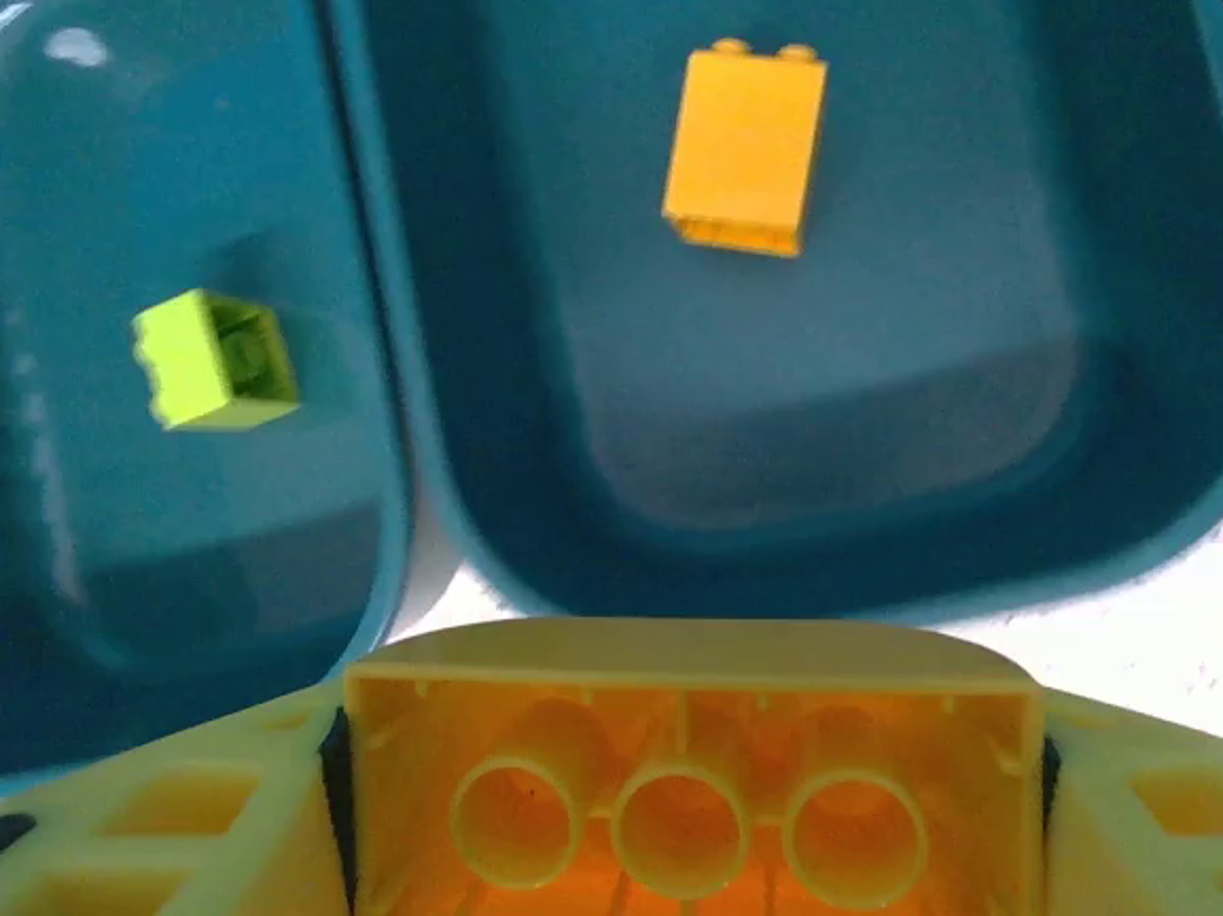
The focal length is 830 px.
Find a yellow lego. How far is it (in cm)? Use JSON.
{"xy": [745, 149], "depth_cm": 18.9}
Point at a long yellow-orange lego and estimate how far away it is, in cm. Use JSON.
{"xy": [694, 779], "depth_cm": 7.1}
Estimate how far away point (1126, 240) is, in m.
0.187
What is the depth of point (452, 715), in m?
0.073
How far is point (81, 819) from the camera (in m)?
0.063
